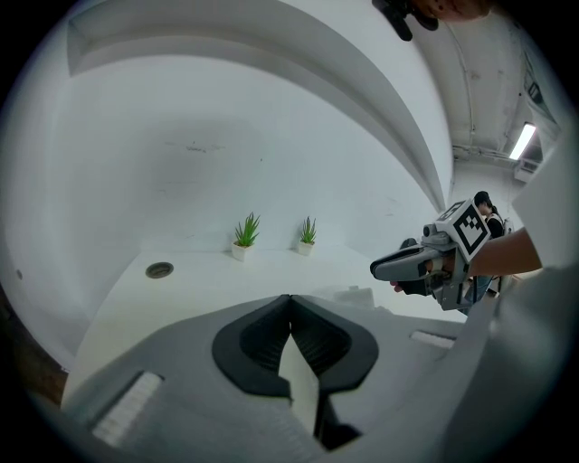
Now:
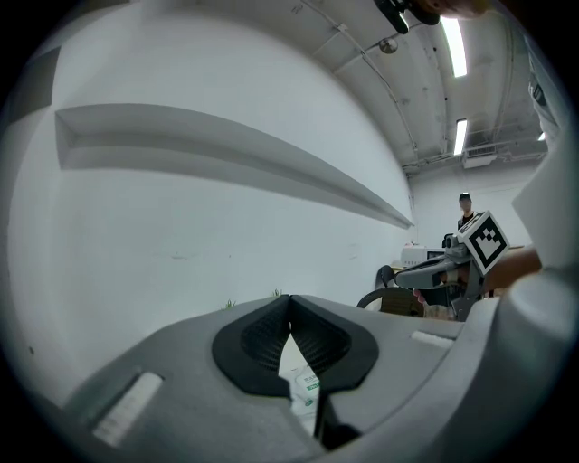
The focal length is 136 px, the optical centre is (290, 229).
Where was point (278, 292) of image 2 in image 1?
[308, 222]
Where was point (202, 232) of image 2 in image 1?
[230, 121]
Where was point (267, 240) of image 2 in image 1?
[309, 153]
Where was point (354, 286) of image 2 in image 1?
[380, 245]
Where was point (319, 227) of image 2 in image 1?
[368, 162]
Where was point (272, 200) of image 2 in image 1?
[323, 109]
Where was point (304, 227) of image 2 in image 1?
[352, 154]
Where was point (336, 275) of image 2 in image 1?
[370, 225]
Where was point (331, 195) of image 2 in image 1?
[385, 134]
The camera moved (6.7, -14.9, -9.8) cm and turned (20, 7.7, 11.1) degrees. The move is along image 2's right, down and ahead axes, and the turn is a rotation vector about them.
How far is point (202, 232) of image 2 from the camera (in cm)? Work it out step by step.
In image 1: (230, 121)
Lens distortion: too large to triangulate
Depth ≈ 43.8 cm
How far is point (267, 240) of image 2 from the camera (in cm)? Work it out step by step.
In image 1: (309, 153)
Lens distortion: too large to triangulate
Depth ≈ 59.0 cm
